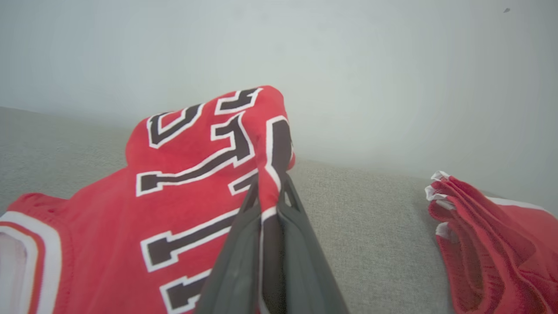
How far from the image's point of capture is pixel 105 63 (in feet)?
1.363

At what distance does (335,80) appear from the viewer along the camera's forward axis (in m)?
0.368

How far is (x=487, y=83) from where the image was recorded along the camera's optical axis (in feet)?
1.074

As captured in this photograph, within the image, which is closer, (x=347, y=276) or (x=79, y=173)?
(x=347, y=276)

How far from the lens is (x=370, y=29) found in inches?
12.50

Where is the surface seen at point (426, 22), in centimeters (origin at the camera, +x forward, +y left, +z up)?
(30.0, -21.2, 21.7)

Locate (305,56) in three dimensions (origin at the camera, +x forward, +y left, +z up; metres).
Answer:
(0.354, -0.043, 0.194)

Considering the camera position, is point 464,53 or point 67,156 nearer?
point 67,156

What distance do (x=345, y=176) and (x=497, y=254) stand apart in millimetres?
160

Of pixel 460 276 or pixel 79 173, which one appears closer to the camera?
pixel 460 276

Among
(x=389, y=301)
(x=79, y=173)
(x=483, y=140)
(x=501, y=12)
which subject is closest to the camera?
(x=389, y=301)

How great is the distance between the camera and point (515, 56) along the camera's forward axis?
299 mm

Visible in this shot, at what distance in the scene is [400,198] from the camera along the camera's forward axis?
0.827 ft

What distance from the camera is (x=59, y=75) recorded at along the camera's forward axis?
0.446 meters

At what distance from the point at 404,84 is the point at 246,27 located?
27.6 centimetres

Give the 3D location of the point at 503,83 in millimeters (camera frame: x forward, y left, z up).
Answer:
(322, -355, 142)

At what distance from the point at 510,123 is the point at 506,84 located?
0.242ft

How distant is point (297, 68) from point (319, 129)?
4.63 inches

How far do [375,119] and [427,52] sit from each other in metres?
0.122

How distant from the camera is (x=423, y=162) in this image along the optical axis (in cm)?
42.3

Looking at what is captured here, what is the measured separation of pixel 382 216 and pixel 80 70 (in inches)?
24.38

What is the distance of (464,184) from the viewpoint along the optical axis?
0.196 meters

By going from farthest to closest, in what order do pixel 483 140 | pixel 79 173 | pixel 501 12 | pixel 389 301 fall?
pixel 483 140, pixel 501 12, pixel 79 173, pixel 389 301
